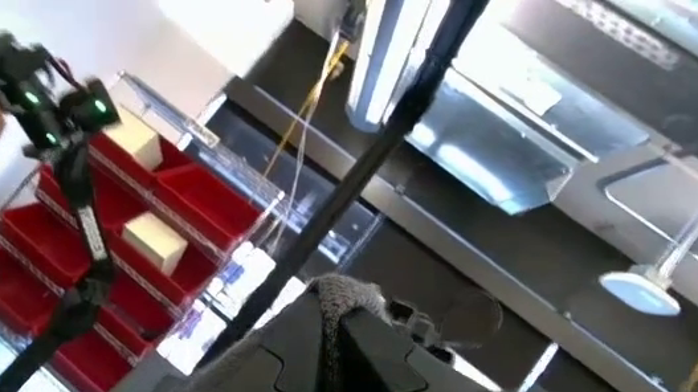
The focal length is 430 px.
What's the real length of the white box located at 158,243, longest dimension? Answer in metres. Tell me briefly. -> Around 0.36 m, longest side.
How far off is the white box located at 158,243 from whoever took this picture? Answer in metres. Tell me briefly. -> 2.47 m, roughly.
